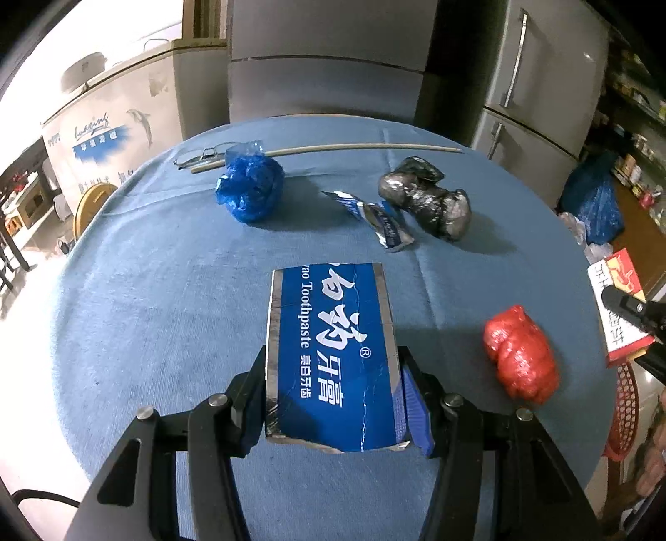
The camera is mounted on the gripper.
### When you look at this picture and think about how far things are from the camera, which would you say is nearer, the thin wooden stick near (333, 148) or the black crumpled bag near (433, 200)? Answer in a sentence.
Of the thin wooden stick near (333, 148) and the black crumpled bag near (433, 200), nearest the camera position is the black crumpled bag.

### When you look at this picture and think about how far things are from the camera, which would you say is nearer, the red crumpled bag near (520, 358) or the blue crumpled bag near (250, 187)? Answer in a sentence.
Of the red crumpled bag near (520, 358) and the blue crumpled bag near (250, 187), nearest the camera position is the red crumpled bag.

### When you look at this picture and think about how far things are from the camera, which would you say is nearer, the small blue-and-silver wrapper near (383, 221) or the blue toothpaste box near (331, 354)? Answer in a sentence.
Of the small blue-and-silver wrapper near (383, 221) and the blue toothpaste box near (331, 354), nearest the camera position is the blue toothpaste box.

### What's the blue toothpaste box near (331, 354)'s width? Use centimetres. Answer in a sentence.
Width-wise, the blue toothpaste box near (331, 354) comes in at 5.4 centimetres.

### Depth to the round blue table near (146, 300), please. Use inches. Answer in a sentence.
The round blue table near (146, 300) is at a depth of 7.2 inches.

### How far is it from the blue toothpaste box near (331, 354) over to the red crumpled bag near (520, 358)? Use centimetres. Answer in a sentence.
As the crow flies, the blue toothpaste box near (331, 354) to the red crumpled bag near (520, 358) is 14.0 centimetres.

